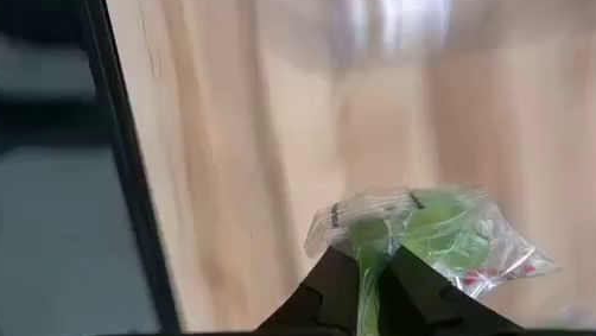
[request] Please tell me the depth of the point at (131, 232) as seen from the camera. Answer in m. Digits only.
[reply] 0.273
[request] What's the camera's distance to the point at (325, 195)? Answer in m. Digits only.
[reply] 0.230
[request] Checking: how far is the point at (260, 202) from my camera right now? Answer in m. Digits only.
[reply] 0.243
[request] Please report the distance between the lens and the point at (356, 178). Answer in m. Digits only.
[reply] 0.223
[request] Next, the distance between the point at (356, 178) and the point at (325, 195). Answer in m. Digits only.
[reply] 0.021
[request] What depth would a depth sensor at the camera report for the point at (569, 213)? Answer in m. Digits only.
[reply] 0.192
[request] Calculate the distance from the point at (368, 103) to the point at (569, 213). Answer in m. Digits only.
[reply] 0.124
